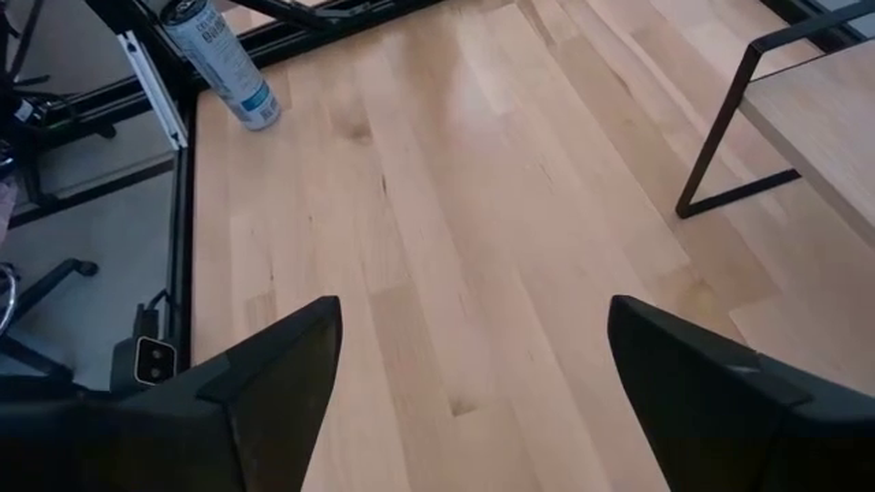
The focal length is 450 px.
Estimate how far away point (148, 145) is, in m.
1.932
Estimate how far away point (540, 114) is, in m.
0.495
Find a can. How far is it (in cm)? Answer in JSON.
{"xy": [193, 21], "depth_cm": 45.2}
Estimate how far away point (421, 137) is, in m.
0.515
